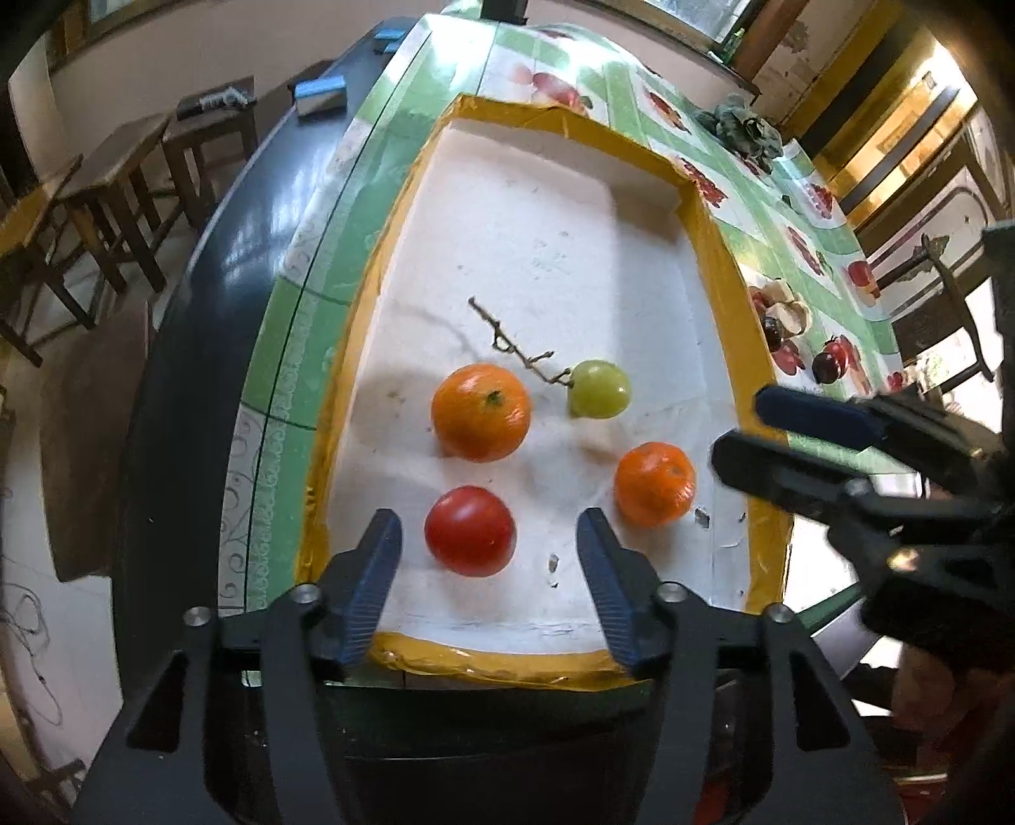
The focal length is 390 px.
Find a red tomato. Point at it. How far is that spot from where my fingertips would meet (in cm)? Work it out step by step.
Where the fingertips would meet: at (487, 517), depth ~ 13.1 cm
Red tomato: at (470, 528), depth ~ 11.6 cm
Forward = object depth - fingertip depth = 11.6 - 13.1 = -1.5 cm
Right of the fingertips ~ -0.5 cm
Down from the fingertips ~ 0.0 cm
Total distance = sqrt(forward**2 + right**2 + down**2) = sqrt((-1.5)**2 + (-0.5)**2 + 0.0**2) = 1.6 cm
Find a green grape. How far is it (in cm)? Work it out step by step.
Position in the image: (601, 388)
Edges: (599, 360), (599, 418)
Span in pixels = 418 - 360 = 58 px
Actual span ~ 2.5 cm
Depth = focal length * actual span / span in pixels = 390 * 2.5 / 58 = 16.8 cm
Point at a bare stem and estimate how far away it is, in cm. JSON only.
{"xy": [502, 342], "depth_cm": 17.3}
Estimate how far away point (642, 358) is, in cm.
19.7
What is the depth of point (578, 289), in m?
0.20
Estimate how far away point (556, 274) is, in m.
0.20
